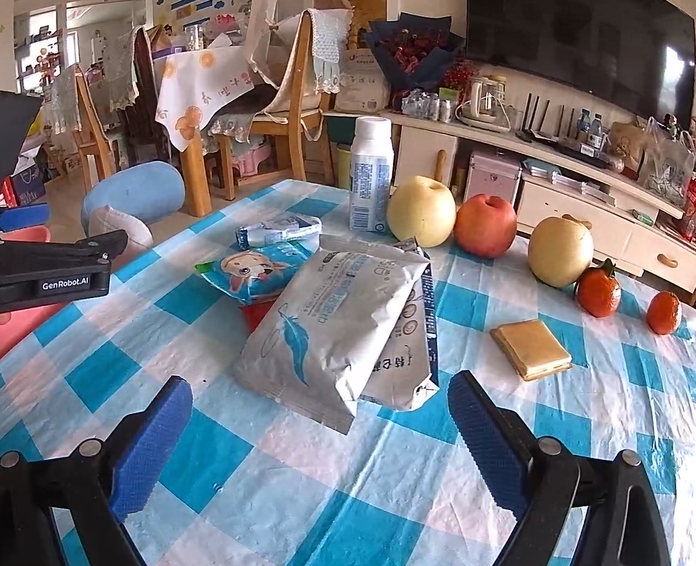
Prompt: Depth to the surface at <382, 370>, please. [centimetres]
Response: I'd estimate 19.5 centimetres.

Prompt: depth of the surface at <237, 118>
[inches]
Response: The camera is 49.6 inches from the surface at <237, 118>.

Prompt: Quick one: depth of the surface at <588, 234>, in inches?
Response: Roughly 11.3 inches.

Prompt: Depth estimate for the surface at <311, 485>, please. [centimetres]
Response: I'd estimate 15.9 centimetres.

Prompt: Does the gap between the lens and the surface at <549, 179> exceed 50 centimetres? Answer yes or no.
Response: Yes

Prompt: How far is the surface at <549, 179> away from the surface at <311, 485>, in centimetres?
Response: Close to 142.7 centimetres.

